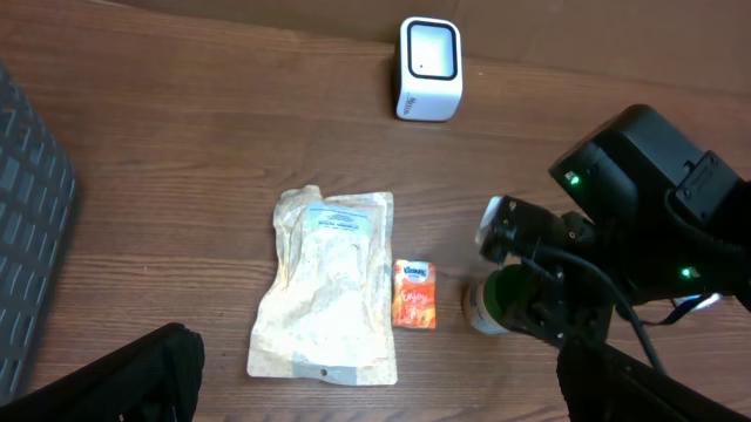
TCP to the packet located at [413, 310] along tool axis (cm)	26.7
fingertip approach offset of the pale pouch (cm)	23.1
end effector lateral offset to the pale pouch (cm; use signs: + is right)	-5.8
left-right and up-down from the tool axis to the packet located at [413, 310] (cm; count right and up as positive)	(+4.1, -21.7)
